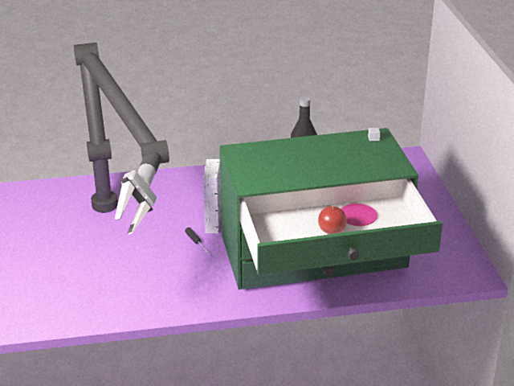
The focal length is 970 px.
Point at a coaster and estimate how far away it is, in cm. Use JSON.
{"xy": [360, 214], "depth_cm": 240.5}
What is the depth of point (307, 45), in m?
5.347
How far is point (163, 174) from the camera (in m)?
2.940
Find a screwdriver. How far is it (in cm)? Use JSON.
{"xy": [193, 236], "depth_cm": 263.5}
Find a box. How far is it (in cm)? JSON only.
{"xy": [212, 195], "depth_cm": 261.3}
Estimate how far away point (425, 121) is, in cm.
301.3
